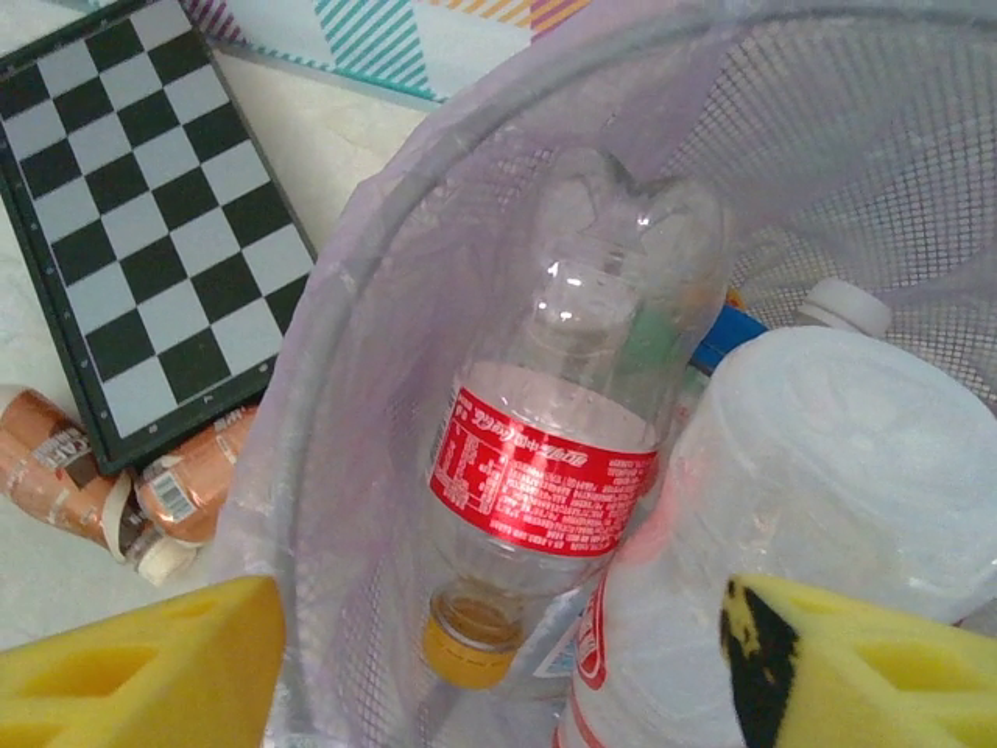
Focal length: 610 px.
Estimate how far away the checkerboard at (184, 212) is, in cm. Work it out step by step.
Actual size ~ 17.9 cm
Opposite edges: (31, 269), (271, 180)
Size in the image = sqrt((271 - 31)**2 + (269 - 180)**2) = 256 px
Depth = focal length * actual size / size in the image = 610 * 17.9 / 256 = 42.7 cm
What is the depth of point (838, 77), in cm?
17.1
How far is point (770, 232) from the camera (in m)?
0.247
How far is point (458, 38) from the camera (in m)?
0.432
